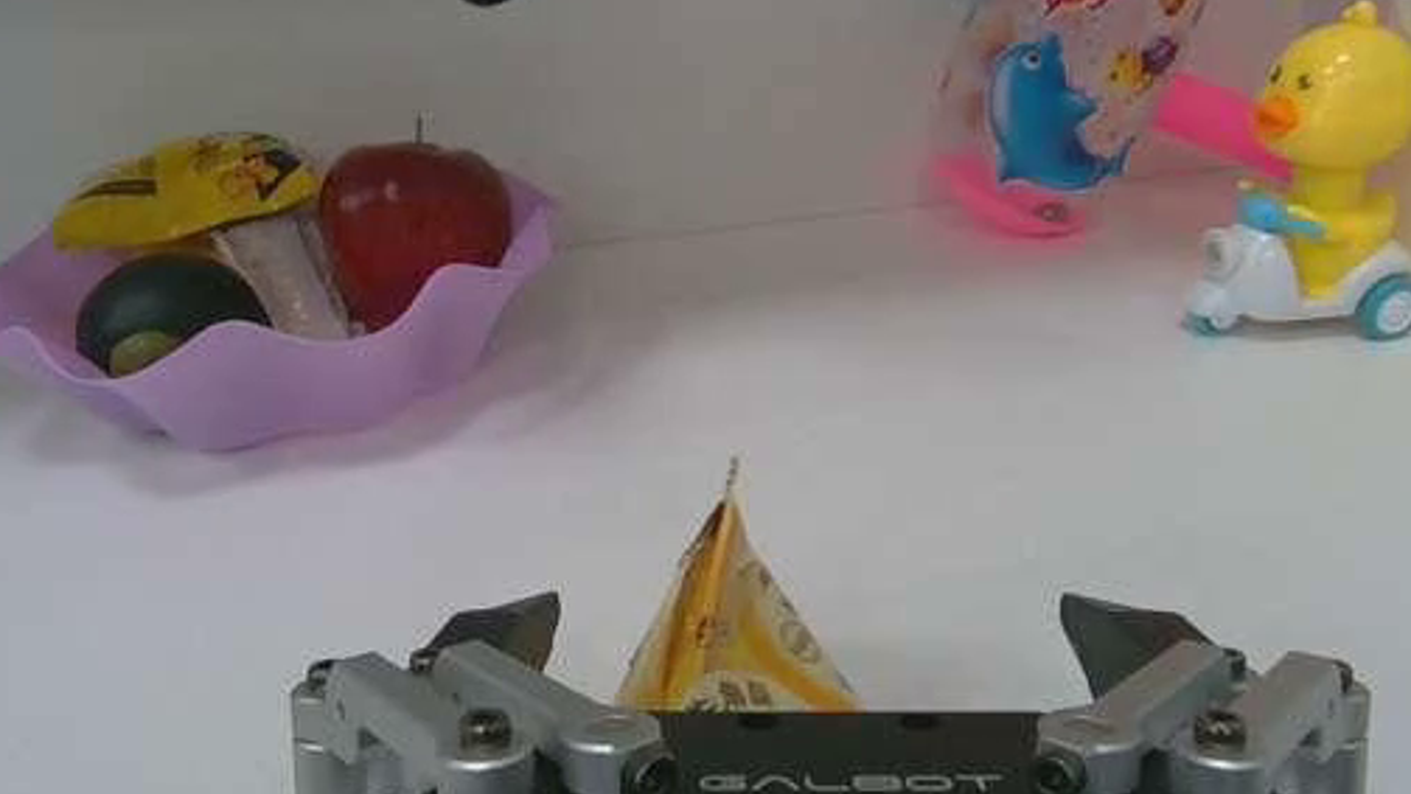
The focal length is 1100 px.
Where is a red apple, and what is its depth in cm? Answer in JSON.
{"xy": [410, 220], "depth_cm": 41.5}
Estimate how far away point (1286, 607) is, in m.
0.290
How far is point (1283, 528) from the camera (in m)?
0.321
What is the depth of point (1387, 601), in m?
0.290
